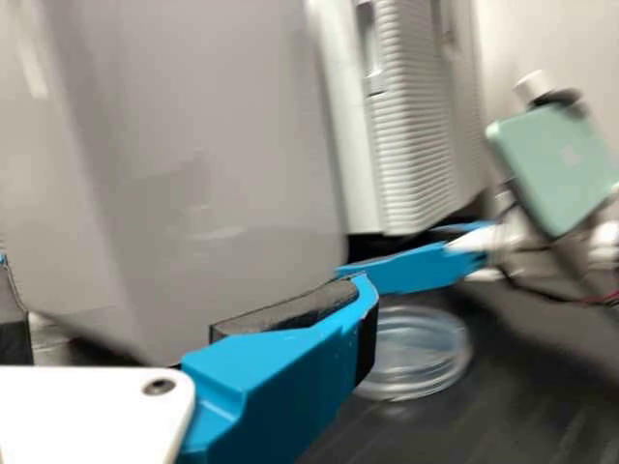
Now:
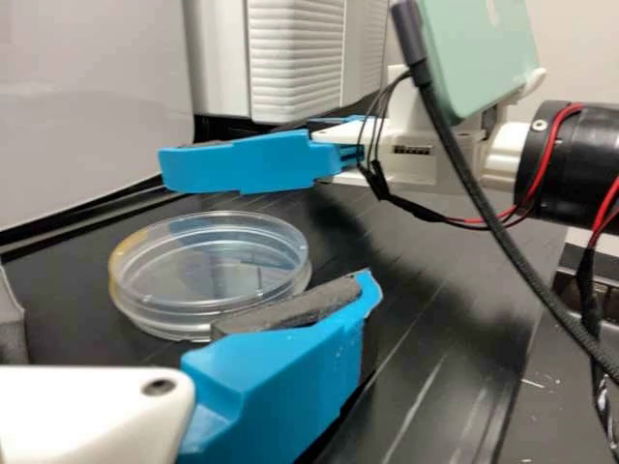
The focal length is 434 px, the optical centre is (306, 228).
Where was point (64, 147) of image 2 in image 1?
[265, 272]
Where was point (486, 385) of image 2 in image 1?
out of view
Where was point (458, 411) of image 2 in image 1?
[604, 440]
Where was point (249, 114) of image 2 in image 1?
[382, 229]
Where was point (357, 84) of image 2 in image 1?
[466, 190]
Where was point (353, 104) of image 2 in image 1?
[465, 208]
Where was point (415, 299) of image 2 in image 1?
[557, 366]
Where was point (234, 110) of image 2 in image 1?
[370, 228]
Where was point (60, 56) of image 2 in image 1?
[264, 212]
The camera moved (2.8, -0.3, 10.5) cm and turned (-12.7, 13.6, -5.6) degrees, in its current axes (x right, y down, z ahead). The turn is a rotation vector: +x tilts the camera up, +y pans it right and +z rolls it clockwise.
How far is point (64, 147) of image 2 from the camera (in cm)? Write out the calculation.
In image 1: (265, 272)
Lens distortion: small
Without the rotation = (265, 272) rotated by (12.7, -13.6, 5.6) degrees = (156, 165)
Shift in x = 156 − 64 = 92 px
Pixels from centre = 156 − 306 = -150 px
Depth = (focal length × move right − pixels from centre × move ahead) ÷ shift = (434 × 2.8 − (-150) × 10.5) ÷ 92 = (1215.2 − (-1575)) ÷ 92 = 2790.2 ÷ 92 = 30.3 cm
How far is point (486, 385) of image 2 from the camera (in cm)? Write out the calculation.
In image 1: out of view, so can't triangulate
Depth ≈ 17.6 cm
